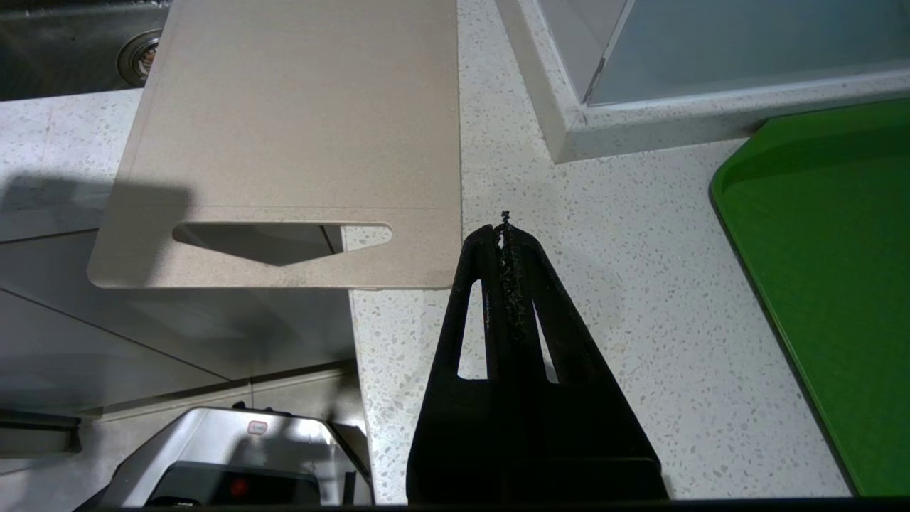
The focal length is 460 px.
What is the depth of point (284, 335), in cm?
77.6
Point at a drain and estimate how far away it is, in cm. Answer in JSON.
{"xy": [137, 54], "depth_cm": 62.9}
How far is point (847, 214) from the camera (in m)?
0.35
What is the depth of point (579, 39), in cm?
31.9
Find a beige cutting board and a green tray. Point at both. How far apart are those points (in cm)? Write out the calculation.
Beige cutting board: pixel (295, 129), depth ≈ 34.7 cm
Green tray: pixel (810, 187), depth ≈ 36.2 cm
Gap in the image plane ≈ 40.7 cm
Depth gap = 36.2 - 34.7 = 1.5 cm
Total distance = sqrt(gap in the image plane^2 + depth gap^2) = sqrt(40.7^2 + 1.5^2) = 40.7 cm
